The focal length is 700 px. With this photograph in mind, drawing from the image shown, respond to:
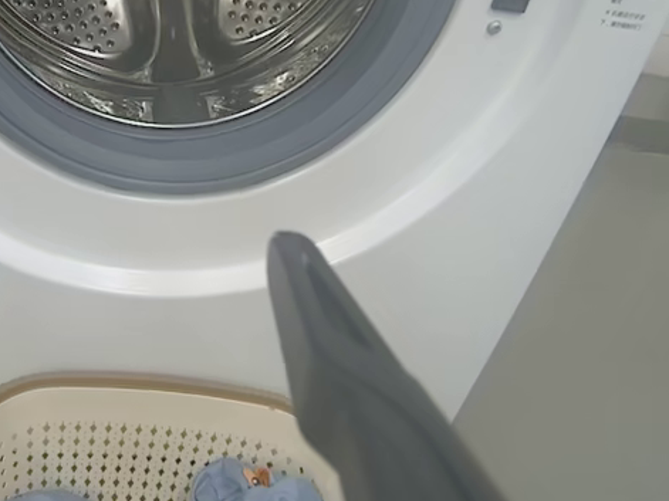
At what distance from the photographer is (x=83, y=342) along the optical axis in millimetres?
505

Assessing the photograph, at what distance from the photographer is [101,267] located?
0.481 metres

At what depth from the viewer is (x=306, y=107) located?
1.489 feet

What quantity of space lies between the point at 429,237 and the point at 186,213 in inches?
6.44

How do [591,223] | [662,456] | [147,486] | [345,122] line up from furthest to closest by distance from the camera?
[591,223] > [662,456] > [147,486] > [345,122]

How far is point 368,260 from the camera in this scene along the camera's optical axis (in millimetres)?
511

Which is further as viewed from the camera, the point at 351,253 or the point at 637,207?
the point at 637,207

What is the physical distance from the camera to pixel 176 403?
54.5cm

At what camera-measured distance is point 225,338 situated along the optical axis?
53.4 cm

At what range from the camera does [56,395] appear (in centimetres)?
51.0

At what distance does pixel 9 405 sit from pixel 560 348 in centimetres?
63.4

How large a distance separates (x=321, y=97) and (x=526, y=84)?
0.399ft

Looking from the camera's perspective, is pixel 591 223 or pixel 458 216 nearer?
pixel 458 216

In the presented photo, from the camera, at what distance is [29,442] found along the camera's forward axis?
0.518 metres

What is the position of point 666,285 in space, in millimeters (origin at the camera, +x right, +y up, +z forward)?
(423, -39, 1063)

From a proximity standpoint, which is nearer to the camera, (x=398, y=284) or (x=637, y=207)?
(x=398, y=284)

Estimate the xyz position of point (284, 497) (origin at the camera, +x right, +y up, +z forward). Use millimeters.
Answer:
(-36, -169, 522)

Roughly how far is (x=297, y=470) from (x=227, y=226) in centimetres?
20.5

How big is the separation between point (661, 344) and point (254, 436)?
1.917 ft

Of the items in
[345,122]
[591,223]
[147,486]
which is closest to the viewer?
[345,122]

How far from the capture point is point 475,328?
0.582m

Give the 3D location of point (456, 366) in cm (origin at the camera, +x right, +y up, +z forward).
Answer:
(9.0, -8.8, 60.9)

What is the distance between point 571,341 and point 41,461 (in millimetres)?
624
